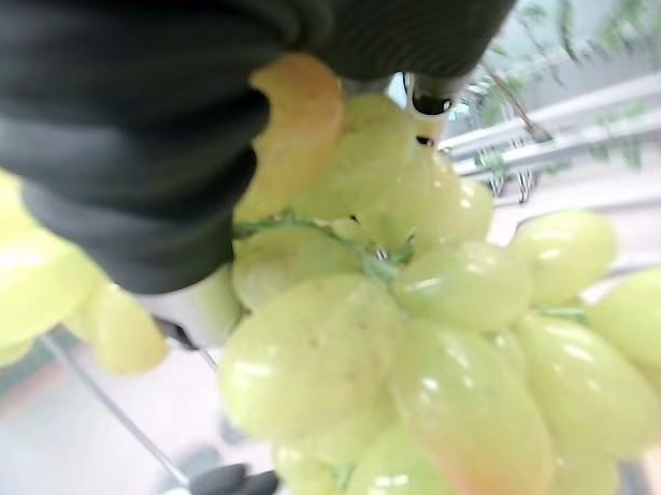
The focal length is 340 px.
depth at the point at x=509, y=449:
7 centimeters
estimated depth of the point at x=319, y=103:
7 centimeters
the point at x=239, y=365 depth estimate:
7 centimeters
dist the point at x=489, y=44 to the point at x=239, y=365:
9 centimeters
